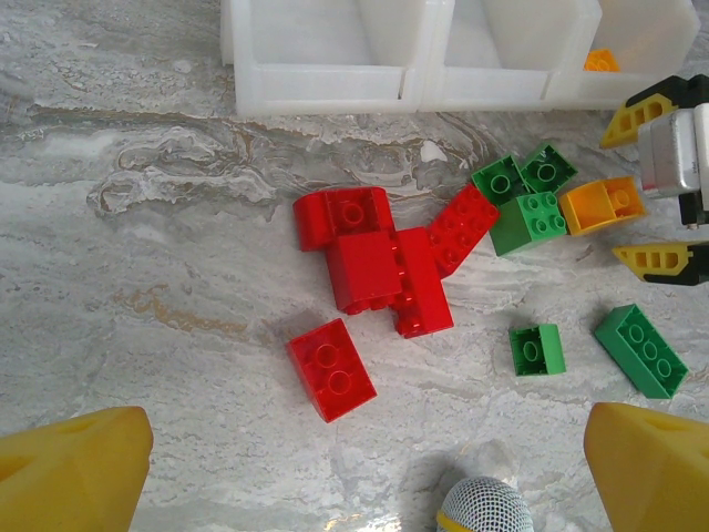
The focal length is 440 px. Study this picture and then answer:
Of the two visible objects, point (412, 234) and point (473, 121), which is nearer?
point (412, 234)

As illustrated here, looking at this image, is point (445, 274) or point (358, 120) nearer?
point (445, 274)

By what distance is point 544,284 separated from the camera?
32.5 centimetres

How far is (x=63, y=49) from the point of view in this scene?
0.844 feet

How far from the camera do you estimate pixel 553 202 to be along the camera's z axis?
0.29m

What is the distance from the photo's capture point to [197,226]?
255 millimetres

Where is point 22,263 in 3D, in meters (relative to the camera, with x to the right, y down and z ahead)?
(-0.174, -0.002, 0.222)

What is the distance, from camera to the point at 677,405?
13.22 inches

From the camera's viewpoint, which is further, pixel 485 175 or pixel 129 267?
pixel 485 175

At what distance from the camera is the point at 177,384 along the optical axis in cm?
23.1

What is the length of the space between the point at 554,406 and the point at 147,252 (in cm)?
28.2

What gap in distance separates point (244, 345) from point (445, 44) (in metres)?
0.22

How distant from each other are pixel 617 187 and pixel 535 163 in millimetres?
62

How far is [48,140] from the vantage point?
24.1 cm

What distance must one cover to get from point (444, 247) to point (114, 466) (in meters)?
0.23

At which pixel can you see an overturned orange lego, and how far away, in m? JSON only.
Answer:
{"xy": [599, 205], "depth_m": 0.314}

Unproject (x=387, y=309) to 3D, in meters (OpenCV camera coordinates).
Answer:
(0.018, 0.027, 0.280)

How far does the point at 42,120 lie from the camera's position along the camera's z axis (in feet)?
0.80
